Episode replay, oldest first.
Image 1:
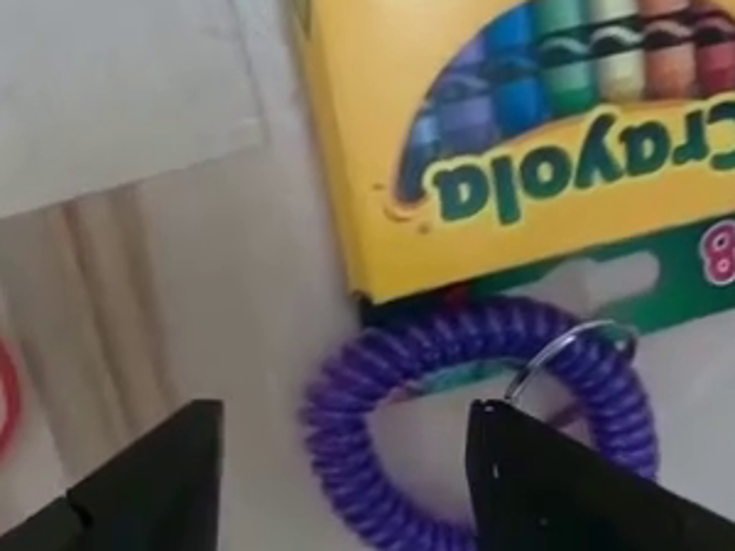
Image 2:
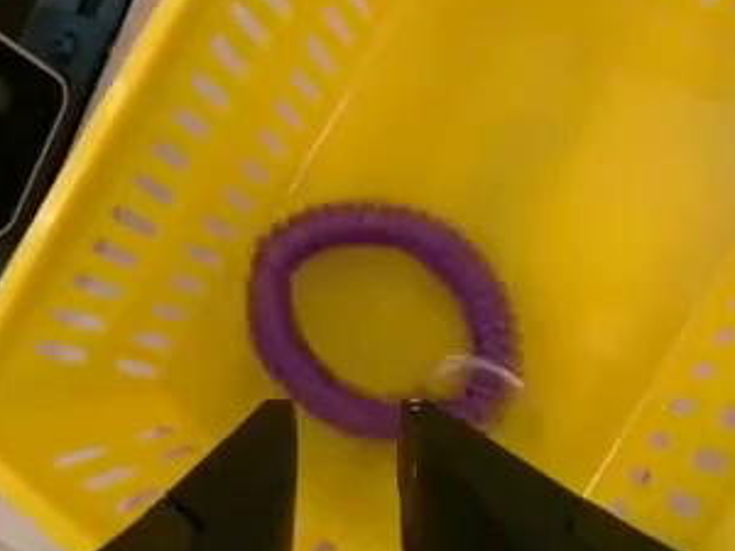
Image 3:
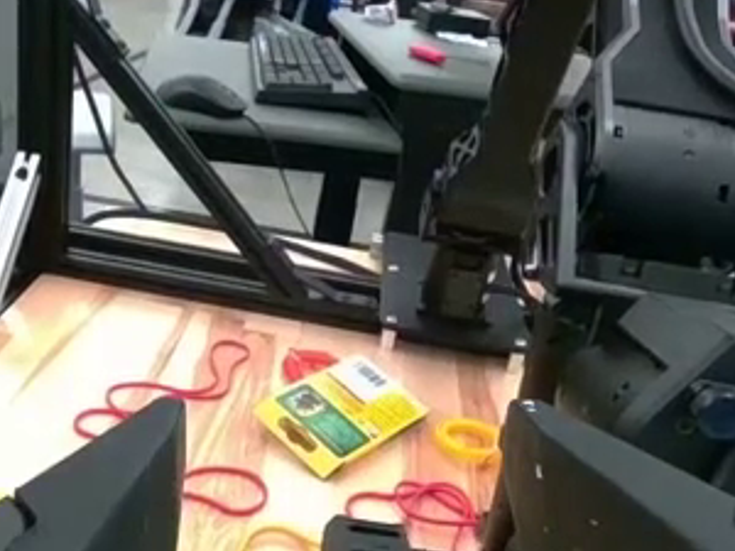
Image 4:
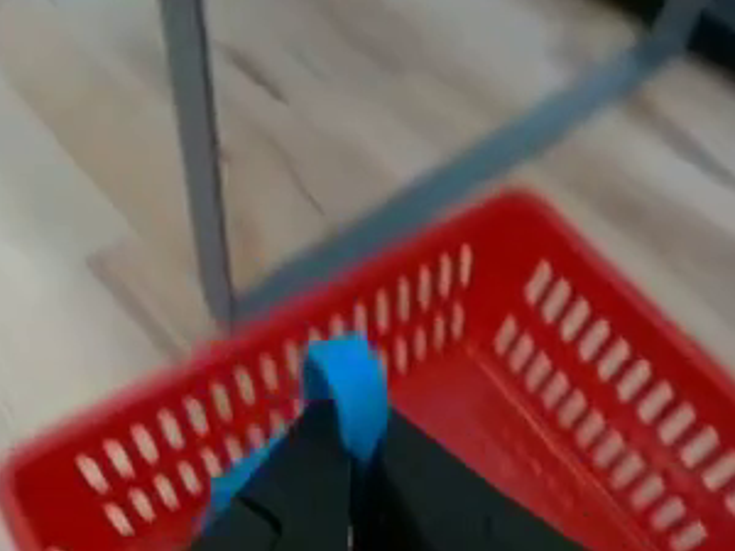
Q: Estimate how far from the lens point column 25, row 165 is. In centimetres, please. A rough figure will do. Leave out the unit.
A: 28
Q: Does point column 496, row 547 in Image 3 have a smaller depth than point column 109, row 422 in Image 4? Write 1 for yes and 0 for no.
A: 0
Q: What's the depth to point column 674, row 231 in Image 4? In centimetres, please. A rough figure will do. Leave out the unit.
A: 29
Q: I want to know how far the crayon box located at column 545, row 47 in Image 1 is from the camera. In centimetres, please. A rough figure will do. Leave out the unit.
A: 11
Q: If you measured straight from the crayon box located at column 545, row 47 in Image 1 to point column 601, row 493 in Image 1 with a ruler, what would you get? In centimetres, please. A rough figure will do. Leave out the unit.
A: 6
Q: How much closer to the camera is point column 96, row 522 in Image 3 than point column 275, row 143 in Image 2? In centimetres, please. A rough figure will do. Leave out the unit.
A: 10
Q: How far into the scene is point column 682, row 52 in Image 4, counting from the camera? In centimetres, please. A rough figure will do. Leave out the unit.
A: 35
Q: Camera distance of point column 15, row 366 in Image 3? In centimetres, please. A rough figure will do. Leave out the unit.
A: 54
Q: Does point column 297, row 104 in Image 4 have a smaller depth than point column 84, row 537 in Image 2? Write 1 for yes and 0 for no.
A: 0
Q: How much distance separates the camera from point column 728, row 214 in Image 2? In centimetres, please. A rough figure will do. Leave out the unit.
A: 16
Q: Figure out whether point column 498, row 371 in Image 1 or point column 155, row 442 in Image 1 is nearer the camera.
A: point column 155, row 442 in Image 1
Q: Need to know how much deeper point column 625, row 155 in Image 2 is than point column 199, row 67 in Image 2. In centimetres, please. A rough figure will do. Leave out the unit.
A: 2
